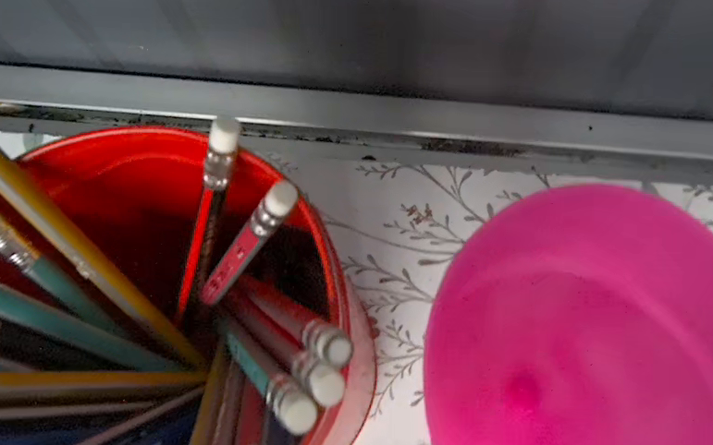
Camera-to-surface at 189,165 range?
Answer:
0.194 m
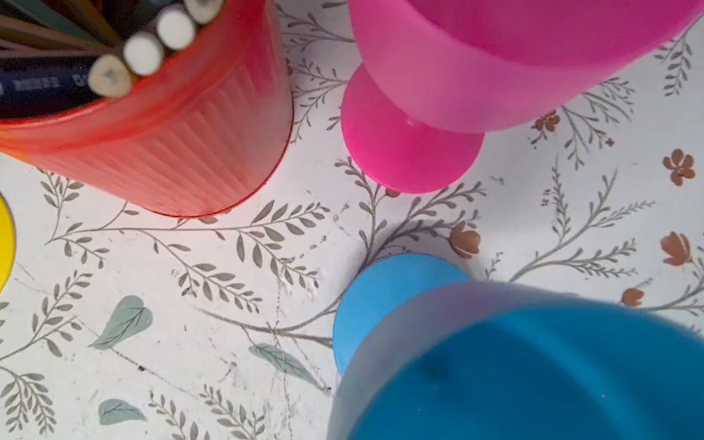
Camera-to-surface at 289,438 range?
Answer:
0.253 m
